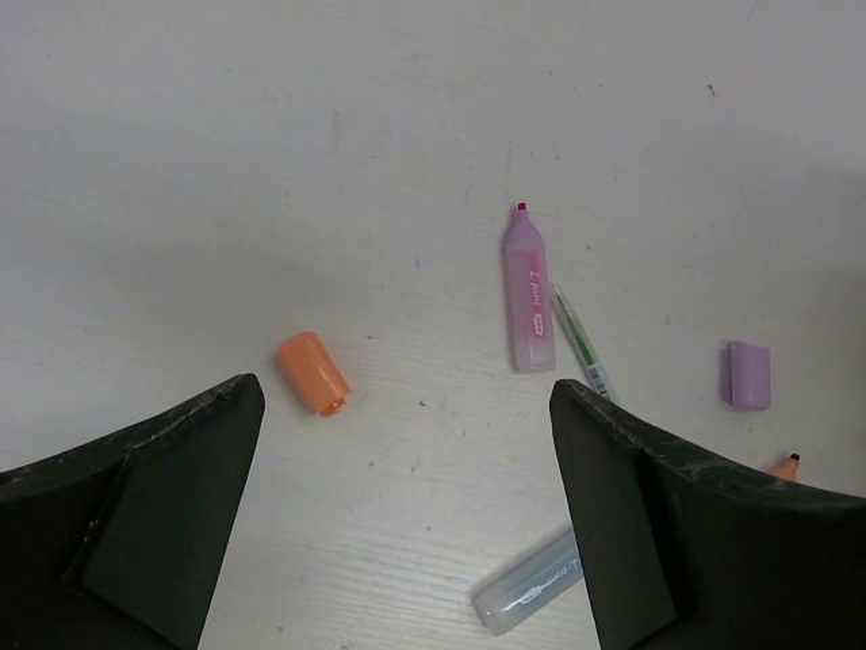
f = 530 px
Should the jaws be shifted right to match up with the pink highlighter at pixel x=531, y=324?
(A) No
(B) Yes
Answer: (B) Yes
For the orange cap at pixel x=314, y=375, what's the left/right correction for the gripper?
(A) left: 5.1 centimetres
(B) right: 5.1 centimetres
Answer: (A) left: 5.1 centimetres
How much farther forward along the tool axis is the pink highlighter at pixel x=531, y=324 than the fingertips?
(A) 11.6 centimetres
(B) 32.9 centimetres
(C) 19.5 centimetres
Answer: (A) 11.6 centimetres
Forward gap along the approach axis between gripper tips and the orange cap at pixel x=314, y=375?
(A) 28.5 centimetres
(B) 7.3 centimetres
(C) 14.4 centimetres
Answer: (B) 7.3 centimetres
